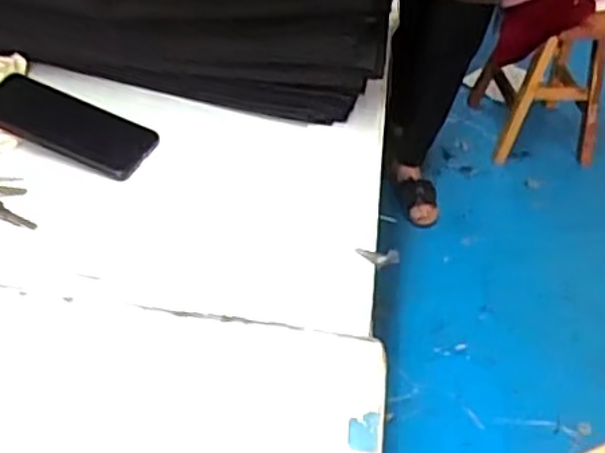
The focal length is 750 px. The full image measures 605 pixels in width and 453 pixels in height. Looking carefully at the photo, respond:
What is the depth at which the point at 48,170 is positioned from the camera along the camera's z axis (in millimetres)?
691

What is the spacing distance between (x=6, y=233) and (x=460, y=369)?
1217mm

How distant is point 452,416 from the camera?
151.7cm

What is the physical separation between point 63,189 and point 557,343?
141.9cm

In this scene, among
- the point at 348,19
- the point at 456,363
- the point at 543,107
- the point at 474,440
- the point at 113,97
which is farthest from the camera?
the point at 543,107

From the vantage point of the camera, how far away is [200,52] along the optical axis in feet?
2.430

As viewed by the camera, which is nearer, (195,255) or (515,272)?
(195,255)

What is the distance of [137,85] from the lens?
809 mm

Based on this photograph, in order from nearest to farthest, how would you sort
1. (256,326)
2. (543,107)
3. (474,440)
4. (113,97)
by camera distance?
(256,326) < (113,97) < (474,440) < (543,107)

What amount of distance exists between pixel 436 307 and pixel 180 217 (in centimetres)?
122.8

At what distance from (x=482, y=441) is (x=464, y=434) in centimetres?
3.5

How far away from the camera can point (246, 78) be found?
757 mm

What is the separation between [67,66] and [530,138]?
1.903m

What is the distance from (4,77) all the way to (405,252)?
1349 millimetres

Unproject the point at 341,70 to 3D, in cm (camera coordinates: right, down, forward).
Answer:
(3.8, -15.3, 74.2)

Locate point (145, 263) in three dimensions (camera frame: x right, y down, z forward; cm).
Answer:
(-12.8, 3.0, 61.1)

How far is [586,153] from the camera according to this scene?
7.713 ft

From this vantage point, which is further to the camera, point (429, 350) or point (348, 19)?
point (429, 350)

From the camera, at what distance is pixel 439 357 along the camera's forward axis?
1662 mm

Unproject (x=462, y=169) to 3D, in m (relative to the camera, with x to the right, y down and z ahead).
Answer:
(0.491, -0.175, 2.328)

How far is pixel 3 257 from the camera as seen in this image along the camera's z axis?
608mm

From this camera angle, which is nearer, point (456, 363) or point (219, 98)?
point (219, 98)

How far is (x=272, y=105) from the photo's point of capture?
778 millimetres
